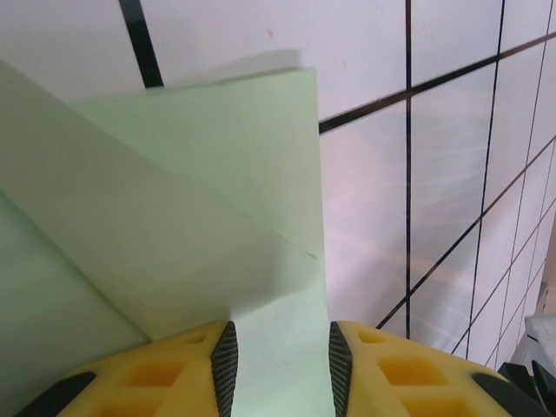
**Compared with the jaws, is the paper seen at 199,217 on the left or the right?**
left

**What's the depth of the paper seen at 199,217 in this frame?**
8.1 centimetres

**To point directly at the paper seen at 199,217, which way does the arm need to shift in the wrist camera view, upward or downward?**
up

